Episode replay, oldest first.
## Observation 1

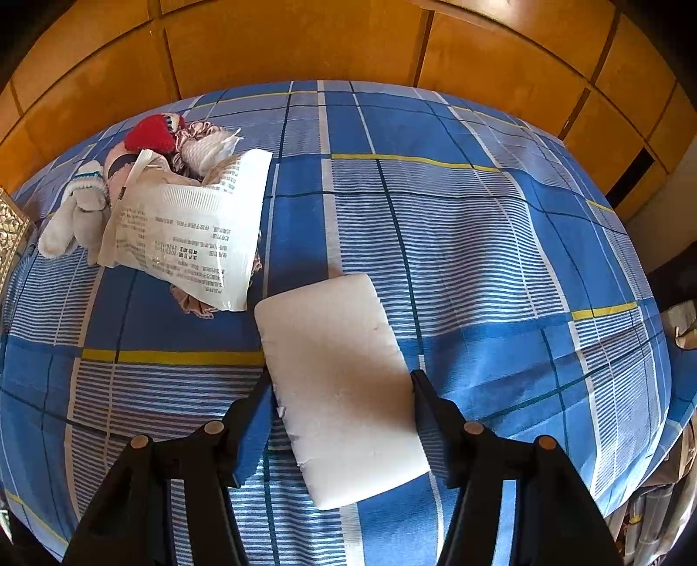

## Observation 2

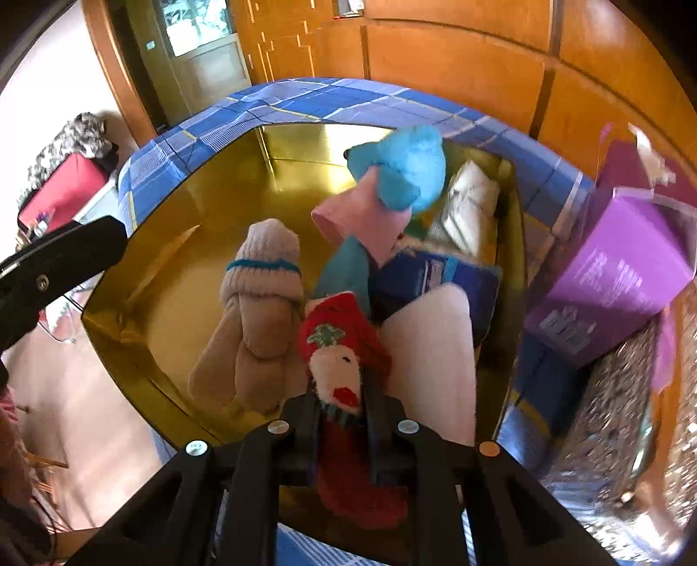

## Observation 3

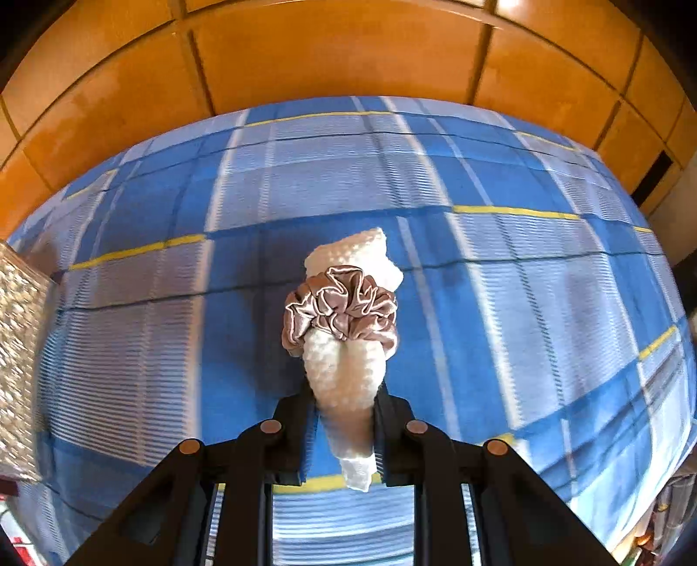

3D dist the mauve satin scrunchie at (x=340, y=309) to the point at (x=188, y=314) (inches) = 4
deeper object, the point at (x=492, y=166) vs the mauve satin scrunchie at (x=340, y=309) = point at (x=492, y=166)
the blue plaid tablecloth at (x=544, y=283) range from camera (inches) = 6
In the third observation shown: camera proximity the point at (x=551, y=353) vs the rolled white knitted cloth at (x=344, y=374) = rolled white knitted cloth at (x=344, y=374)
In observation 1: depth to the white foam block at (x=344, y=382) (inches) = 4
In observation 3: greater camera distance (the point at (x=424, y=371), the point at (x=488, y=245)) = point at (x=488, y=245)
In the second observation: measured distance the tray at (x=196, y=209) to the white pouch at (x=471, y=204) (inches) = 10
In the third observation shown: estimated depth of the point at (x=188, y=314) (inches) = 5
